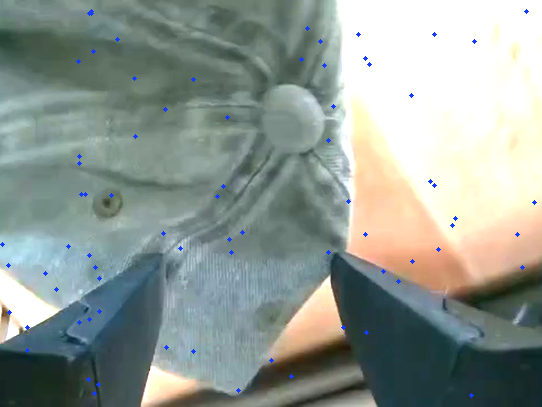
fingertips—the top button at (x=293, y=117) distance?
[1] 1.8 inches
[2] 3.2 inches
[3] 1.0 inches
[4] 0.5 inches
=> 1
